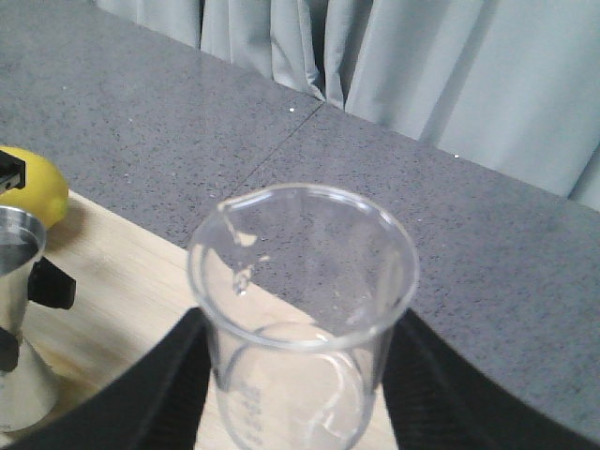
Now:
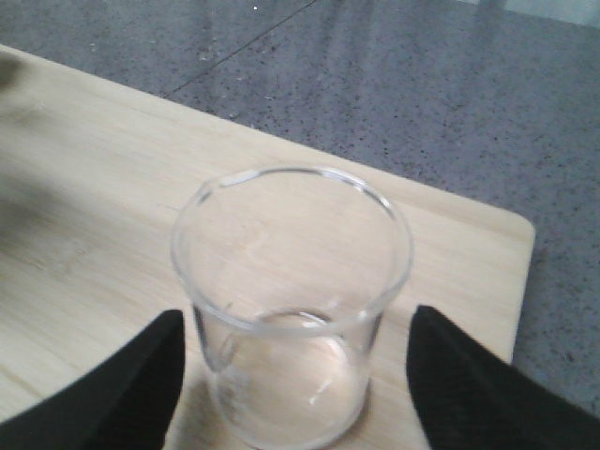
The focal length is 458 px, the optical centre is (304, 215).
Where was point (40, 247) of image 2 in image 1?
hidden
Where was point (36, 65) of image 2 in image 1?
[97, 213]
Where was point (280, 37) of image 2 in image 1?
[269, 173]
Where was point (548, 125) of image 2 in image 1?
[447, 277]
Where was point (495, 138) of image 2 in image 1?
hidden
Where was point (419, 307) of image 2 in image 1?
on the gripper
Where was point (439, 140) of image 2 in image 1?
hidden
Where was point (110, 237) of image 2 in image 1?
hidden
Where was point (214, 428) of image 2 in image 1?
out of view
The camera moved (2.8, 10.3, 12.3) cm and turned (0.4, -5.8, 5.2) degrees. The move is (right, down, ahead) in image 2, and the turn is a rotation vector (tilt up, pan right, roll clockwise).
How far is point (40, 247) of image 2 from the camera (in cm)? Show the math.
Match in image 1: hidden, so can't triangulate
Estimated depth ~ 17.0 cm
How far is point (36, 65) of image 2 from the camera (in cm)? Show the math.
Match in image 1: (97, 213)
Lens distortion: small
Corrected for the turn = (97, 213) rotated by (-0.4, 5.8, -5.2) degrees = (151, 232)
Parallax in y = 232 - 65 = 167 px
Pixels from centre = 232 - 215 = 17 px
Depth = (focal length * move down - pixels from centre * move ahead) / parallax = (458 * 10.3 - 17 * 12.3) / 167 = (4717.4 - 209.1) / 167 = 4508.3 / 167 = 27.0 cm
